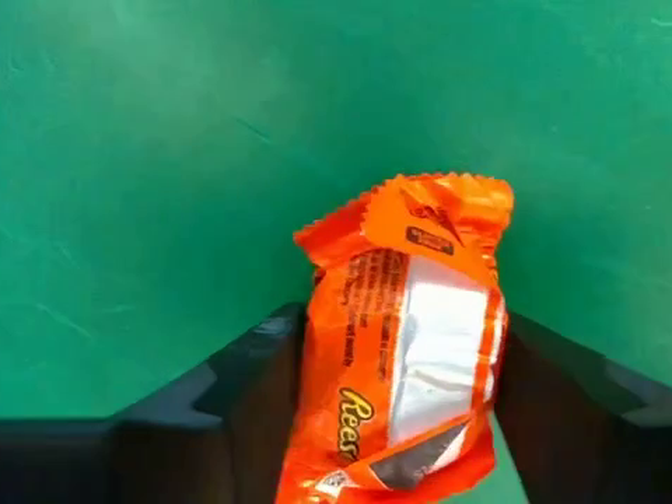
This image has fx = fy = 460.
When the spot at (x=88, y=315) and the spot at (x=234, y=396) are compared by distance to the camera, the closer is the spot at (x=234, y=396).
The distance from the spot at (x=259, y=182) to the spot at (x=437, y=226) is 46mm.
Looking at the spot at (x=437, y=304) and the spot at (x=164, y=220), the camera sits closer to the spot at (x=437, y=304).
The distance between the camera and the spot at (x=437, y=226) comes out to 86mm.
